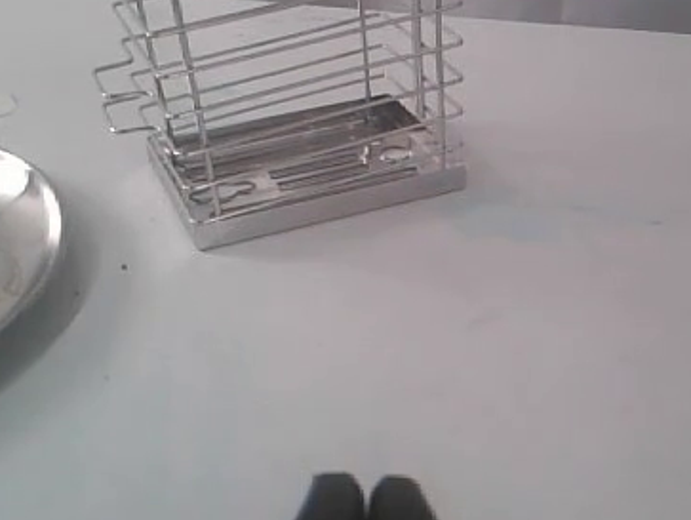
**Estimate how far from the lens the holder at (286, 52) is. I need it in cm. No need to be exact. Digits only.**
69

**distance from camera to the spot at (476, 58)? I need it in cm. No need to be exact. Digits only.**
67

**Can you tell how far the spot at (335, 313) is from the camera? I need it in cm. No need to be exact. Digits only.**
42

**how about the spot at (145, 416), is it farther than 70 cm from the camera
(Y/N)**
N

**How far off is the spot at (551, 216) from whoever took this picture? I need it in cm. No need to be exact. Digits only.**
48

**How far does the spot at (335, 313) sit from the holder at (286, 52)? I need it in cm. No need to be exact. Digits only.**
32

